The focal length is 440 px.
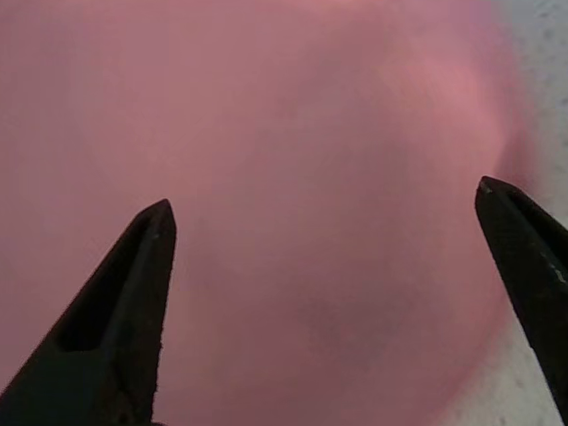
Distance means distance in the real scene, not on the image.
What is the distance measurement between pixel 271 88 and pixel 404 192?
6.6 cm

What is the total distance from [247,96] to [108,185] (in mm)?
68

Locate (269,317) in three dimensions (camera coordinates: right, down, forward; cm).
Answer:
(-0.5, 3.7, 15.5)

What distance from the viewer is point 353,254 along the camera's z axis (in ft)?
0.495

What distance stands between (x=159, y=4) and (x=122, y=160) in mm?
67

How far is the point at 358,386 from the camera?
0.141 meters

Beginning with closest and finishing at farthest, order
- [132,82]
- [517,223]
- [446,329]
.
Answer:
[517,223] → [446,329] → [132,82]

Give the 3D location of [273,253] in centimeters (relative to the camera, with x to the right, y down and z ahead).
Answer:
(-0.4, 1.5, 16.0)

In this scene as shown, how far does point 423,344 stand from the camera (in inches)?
5.40

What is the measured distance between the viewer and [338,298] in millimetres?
149

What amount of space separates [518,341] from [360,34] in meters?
0.119

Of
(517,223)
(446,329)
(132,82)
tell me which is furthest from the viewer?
(132,82)

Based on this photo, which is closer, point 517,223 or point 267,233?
point 517,223

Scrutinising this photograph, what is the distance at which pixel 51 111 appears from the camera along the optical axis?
0.189m

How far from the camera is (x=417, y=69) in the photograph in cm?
15.7

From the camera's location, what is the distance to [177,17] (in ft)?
0.609

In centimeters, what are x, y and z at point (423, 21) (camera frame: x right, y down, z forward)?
(5.0, -6.9, 16.0)

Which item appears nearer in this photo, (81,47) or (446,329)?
(446,329)

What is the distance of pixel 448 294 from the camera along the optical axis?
0.452ft

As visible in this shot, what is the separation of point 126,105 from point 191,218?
0.057 meters

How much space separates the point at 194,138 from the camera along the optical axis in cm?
17.9

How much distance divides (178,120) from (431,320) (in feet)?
0.404
